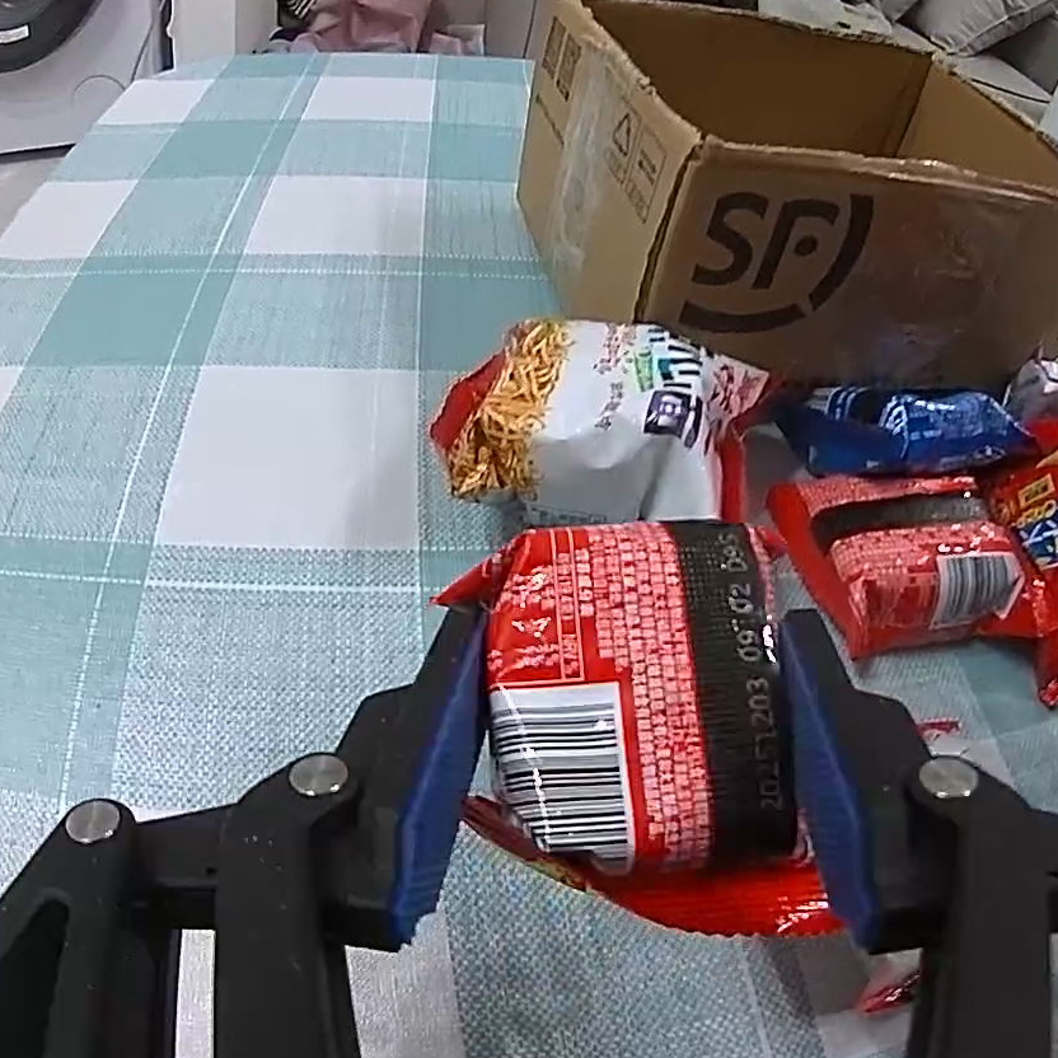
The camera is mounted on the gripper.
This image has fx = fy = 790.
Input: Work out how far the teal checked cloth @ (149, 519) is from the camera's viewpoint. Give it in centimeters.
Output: 20.3
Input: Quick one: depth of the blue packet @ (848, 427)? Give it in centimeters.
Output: 23.9
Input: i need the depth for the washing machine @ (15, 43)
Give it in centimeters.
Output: 102.1
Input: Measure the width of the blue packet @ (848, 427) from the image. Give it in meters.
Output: 0.026
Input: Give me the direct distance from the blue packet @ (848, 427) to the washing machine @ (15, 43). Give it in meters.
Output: 1.662
